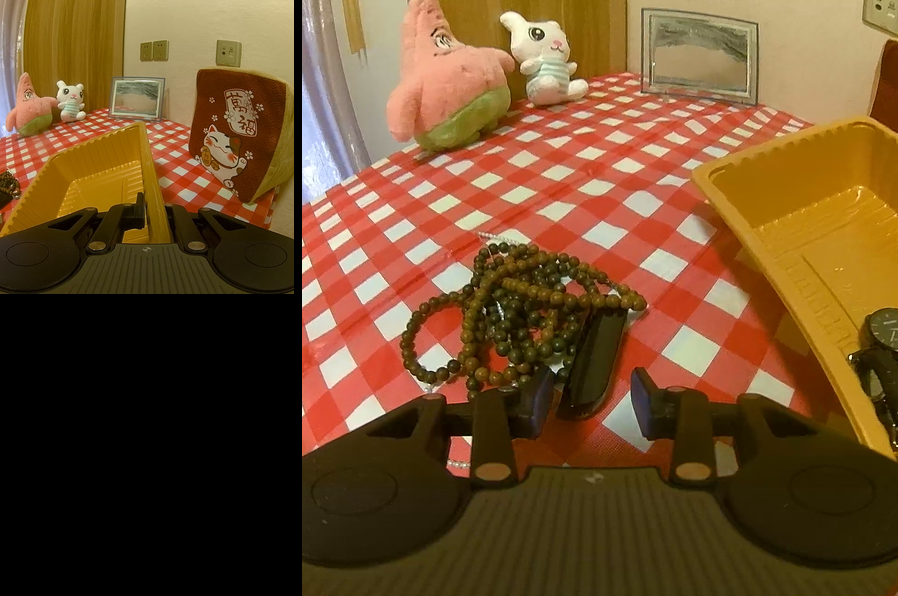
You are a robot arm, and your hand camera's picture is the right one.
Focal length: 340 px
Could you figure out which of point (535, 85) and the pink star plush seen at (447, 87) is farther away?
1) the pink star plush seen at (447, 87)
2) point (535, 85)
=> 2)
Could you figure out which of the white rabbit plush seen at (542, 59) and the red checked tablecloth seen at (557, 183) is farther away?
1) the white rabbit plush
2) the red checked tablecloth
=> 1)
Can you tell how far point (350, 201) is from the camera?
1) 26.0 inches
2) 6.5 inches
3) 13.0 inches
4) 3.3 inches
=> 3)
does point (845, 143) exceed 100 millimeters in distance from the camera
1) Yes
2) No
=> 1)
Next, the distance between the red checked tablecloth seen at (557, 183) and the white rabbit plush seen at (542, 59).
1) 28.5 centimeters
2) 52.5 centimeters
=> 1)
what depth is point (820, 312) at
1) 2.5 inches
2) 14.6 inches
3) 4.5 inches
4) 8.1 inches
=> 4)
